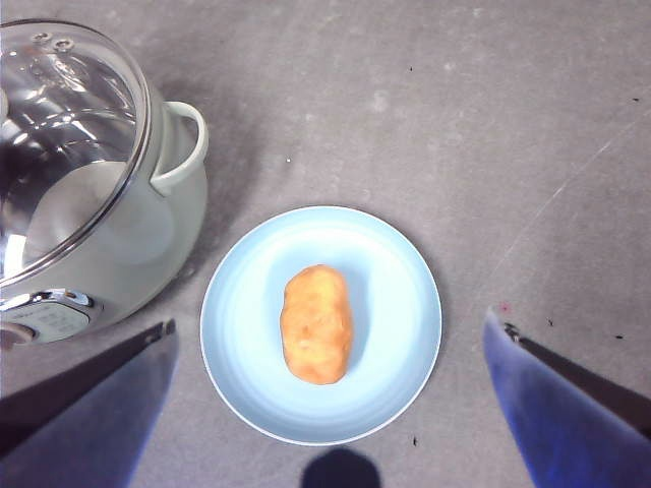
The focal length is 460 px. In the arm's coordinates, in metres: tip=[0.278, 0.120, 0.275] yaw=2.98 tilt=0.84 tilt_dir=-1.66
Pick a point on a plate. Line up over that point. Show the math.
Plate: at (392, 287)
Going straight down, the gripper lands at: (355, 419)
Error right in the picture ~ 0.034 m
Error up in the picture ~ 0.109 m
Picture right, in the arm's axes = (cos(yaw), sin(yaw)) = (cos(2.98), sin(2.98)) = (-0.987, 0.161)
Picture up, in the arm's axes = (-sin(yaw), cos(yaw)) = (-0.161, -0.987)
Move = error right * picture right + error up * picture up = 0.034 * (-0.987, 0.161) + 0.109 * (-0.161, -0.987) = (-0.051, -0.102) m
New position = tip + move = (0.278, 0.120) + (-0.051, -0.102) = (0.227, 0.018) m
Length of the move = sqrt((-0.051)**2 + (-0.102)**2) = 0.114 m
Already lined up (within 0.02 m)? 0.114 >= 0.02, so no
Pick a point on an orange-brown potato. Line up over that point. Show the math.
Orange-brown potato: at (315, 315)
Going straight down, the gripper lands at: (355, 419)
Error right in the picture ~ -0.027 m
Error up in the picture ~ 0.068 m
Picture right, in the arm's axes = (cos(yaw), sin(yaw)) = (cos(2.98), sin(2.98)) = (-0.987, 0.161)
Picture up, in the arm's axes = (-sin(yaw), cos(yaw)) = (-0.161, -0.987)
Move = error right * picture right + error up * picture up = -0.027 * (-0.987, 0.161) + 0.068 * (-0.161, -0.987) = (0.016, -0.071) m
New position = tip + move = (0.278, 0.120) + (0.016, -0.071) = (0.294, 0.049) m
Length of the move = sqrt(0.016**2 + (-0.071)**2) = 0.073 m
Already lined up (within 0.02 m)? 0.073 >= 0.02, so no
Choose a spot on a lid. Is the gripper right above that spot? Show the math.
Lid: at (73, 94)
Going straight down, the gripper lands at: (355, 419)
Error right in the picture ~ -0.248 m
Error up in the picture ~ 0.265 m
Picture right, in the arm's axes = (cos(yaw), sin(yaw)) = (cos(2.98), sin(2.98)) = (-0.987, 0.161)
Picture up, in the arm's axes = (-sin(yaw), cos(yaw)) = (-0.161, -0.987)
Move = error right * picture right + error up * picture up = -0.248 * (-0.987, 0.161) + 0.265 * (-0.161, -0.987) = (0.202, -0.301) m
New position = tip + move = (0.278, 0.120) + (0.202, -0.301) = (0.480, -0.181) m
Length of the move = sqrt(0.202**2 + (-0.301)**2) = 0.362 m
Lined up (within 0.02 m)? 0.362 >= 0.02, so no
